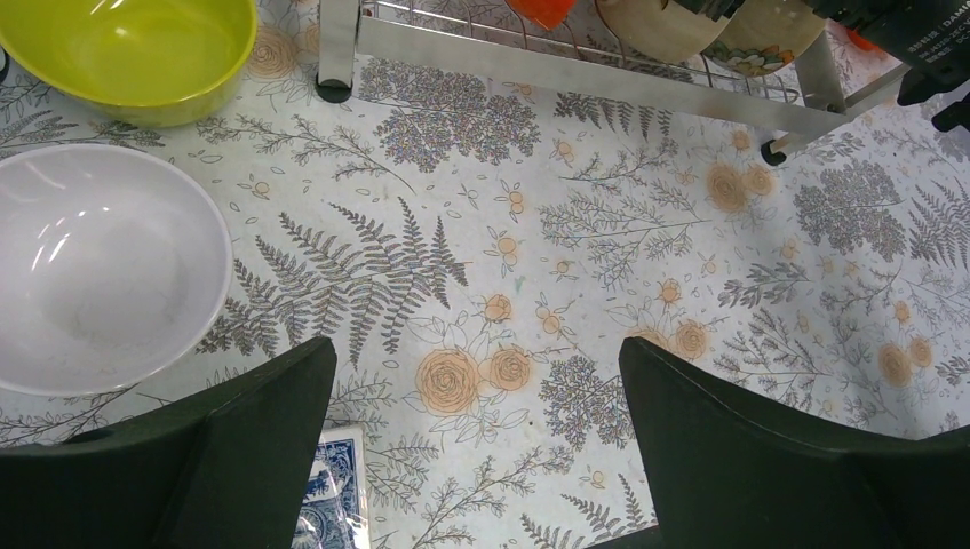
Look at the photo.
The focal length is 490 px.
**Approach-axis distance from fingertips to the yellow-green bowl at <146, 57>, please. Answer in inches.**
7.6

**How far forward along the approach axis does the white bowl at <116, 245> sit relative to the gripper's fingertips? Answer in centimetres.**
9.0

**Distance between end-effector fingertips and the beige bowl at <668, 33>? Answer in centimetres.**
26.6

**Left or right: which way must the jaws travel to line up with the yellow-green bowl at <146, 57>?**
left

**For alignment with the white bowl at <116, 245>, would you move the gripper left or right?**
left

